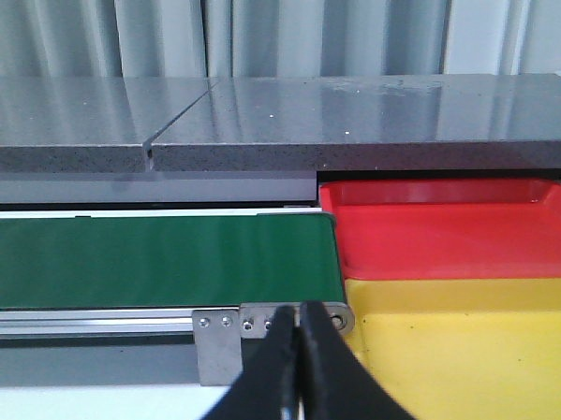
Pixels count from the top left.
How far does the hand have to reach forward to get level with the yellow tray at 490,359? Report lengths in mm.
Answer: 207 millimeters.
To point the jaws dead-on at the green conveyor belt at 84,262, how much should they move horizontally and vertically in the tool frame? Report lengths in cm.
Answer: Left by 18.0 centimeters; down by 10.2 centimeters.
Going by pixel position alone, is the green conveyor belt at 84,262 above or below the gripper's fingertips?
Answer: Above.
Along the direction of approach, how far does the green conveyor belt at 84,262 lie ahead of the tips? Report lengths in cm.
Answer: 24.7 centimeters.
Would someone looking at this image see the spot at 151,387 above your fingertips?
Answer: No.
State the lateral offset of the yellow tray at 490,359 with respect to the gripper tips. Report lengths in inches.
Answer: Right by 5.8 inches.
